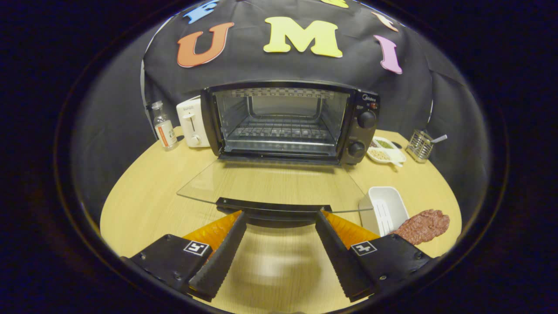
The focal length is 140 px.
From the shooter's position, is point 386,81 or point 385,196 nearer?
point 385,196

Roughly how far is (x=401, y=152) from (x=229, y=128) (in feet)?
1.776

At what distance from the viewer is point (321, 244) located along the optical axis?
6.15 inches

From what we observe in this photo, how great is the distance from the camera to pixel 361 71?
0.454m

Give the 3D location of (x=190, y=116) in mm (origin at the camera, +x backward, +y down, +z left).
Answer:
(-291, -128, 242)

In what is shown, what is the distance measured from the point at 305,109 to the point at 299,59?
29.7cm

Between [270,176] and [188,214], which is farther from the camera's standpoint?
[270,176]

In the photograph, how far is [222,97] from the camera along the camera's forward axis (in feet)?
0.796

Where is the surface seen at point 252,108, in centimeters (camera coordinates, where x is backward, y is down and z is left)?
(-45.7, -20.3, 10.7)

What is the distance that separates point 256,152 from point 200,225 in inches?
8.06

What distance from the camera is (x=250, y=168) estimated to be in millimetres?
312

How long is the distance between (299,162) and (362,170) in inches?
6.50

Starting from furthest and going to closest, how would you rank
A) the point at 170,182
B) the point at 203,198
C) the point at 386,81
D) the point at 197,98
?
the point at 386,81 → the point at 197,98 → the point at 170,182 → the point at 203,198

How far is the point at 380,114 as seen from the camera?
58.2cm

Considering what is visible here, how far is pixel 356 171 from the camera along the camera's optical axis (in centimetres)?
30.5

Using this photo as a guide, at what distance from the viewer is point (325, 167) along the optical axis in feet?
1.059

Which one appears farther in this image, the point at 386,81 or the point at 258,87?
the point at 386,81

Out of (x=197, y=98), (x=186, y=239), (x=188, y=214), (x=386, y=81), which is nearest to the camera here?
(x=186, y=239)

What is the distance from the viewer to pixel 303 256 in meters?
0.139

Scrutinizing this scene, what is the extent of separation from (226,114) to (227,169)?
5.78 inches

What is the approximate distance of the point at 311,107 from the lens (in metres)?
0.453

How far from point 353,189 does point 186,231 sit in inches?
12.59

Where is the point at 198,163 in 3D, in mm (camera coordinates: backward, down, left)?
(-318, 14, 219)
